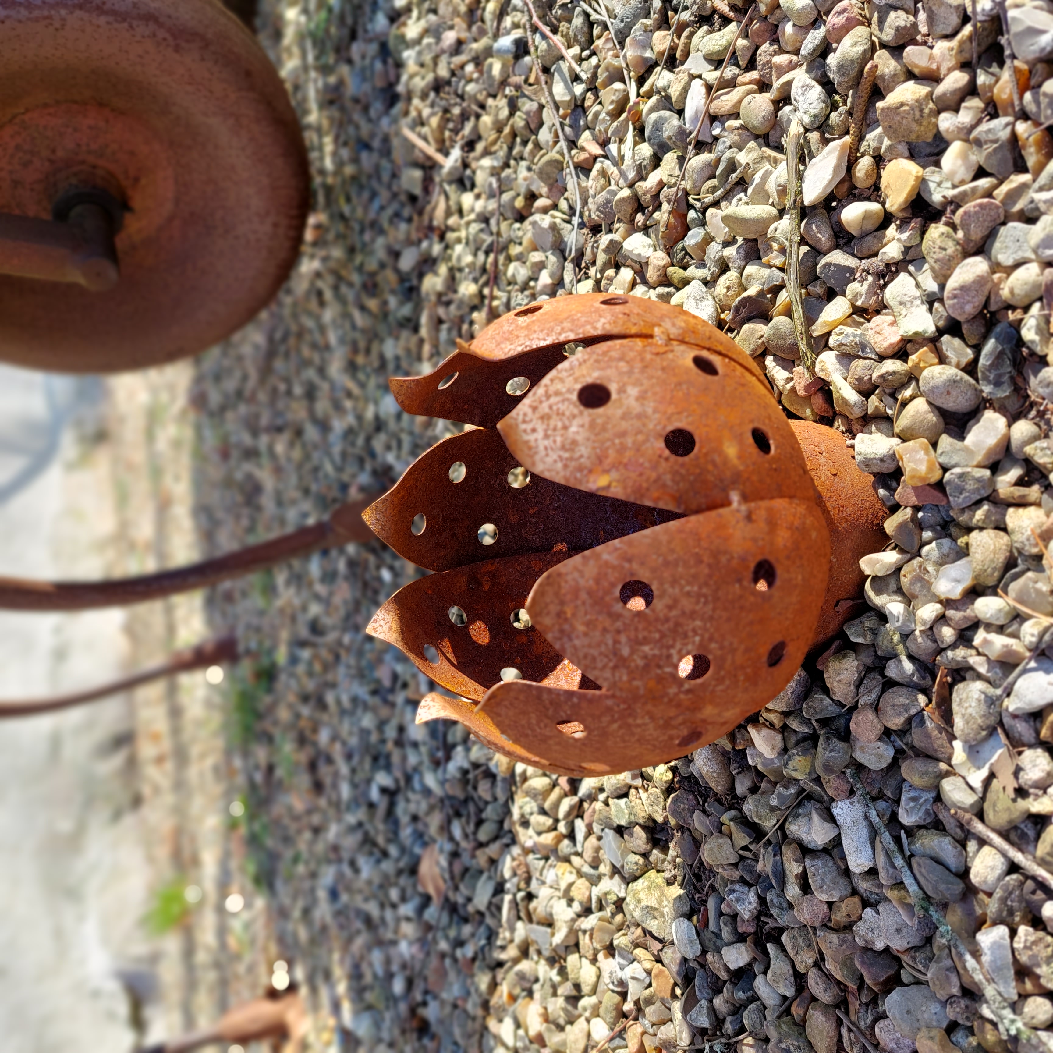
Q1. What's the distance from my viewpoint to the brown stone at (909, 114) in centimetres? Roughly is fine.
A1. 40 cm.

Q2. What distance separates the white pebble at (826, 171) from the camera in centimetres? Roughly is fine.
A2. 43 cm.

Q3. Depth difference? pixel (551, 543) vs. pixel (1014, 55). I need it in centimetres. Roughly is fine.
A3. 10 cm.

